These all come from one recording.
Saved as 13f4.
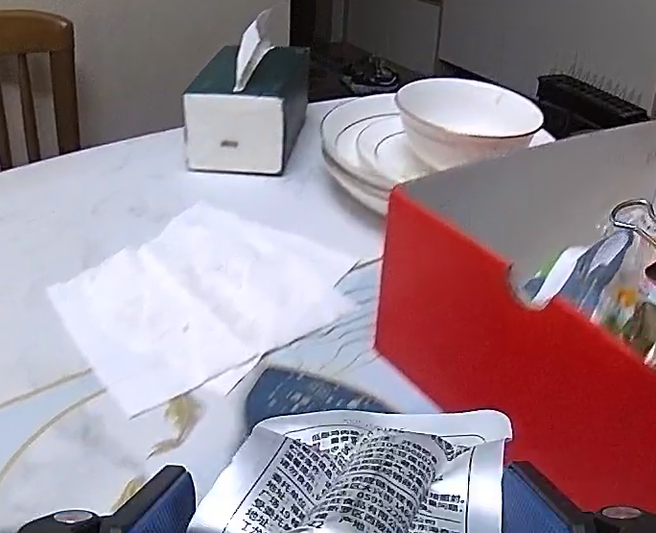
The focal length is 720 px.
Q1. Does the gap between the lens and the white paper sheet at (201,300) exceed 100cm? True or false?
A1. false

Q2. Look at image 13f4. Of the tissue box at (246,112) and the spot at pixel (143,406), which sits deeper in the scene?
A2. tissue box at (246,112)

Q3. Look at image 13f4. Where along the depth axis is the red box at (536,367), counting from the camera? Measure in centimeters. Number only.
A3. 31.8

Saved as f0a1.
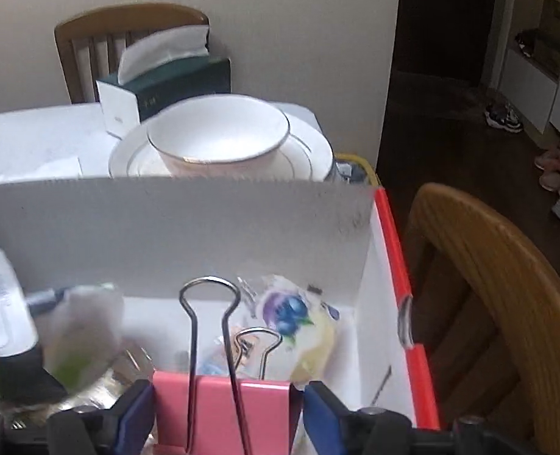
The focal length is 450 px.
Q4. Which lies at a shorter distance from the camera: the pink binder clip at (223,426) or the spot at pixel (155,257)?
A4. pink binder clip at (223,426)

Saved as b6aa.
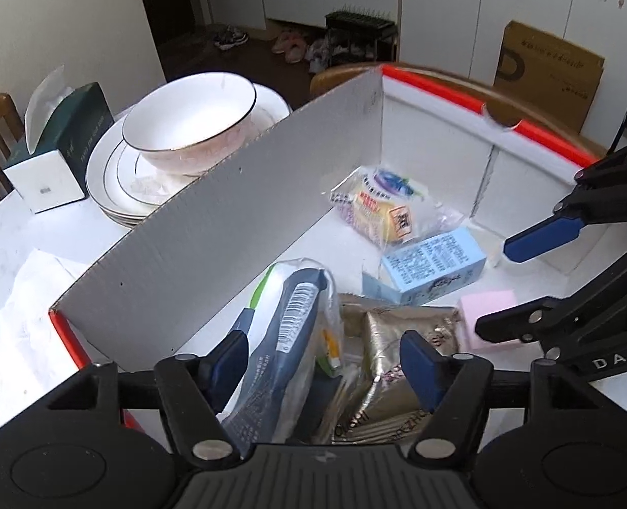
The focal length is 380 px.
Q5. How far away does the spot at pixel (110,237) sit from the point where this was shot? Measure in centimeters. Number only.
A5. 32.7

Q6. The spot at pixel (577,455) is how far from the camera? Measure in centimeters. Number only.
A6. 4.8

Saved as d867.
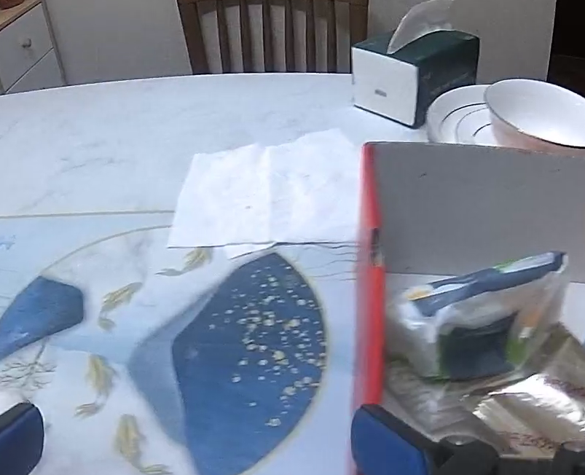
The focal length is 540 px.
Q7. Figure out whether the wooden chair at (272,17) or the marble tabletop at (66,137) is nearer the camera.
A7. marble tabletop

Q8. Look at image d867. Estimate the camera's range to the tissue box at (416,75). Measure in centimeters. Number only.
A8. 53.0

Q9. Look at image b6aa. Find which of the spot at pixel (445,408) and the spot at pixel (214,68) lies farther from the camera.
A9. spot at pixel (214,68)

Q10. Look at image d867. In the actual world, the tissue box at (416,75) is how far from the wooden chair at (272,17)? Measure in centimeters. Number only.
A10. 82.0

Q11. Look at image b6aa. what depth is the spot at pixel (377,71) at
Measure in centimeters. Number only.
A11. 26.3

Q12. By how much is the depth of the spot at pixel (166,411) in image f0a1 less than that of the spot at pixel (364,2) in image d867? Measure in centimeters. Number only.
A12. 96.1

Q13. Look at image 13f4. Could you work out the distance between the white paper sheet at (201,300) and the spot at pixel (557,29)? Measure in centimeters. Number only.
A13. 216.2

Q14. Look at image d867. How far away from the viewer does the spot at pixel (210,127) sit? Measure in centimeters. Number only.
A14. 59.0

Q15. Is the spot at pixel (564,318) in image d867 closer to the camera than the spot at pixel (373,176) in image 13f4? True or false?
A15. true

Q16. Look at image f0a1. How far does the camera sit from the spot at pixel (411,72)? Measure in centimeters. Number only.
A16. 279.7

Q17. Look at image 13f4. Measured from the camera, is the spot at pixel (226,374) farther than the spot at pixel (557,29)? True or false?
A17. false

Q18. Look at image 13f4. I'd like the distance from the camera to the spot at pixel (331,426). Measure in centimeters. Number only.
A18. 16.3

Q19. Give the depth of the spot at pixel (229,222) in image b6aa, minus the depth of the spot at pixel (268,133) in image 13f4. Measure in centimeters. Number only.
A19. -36.7

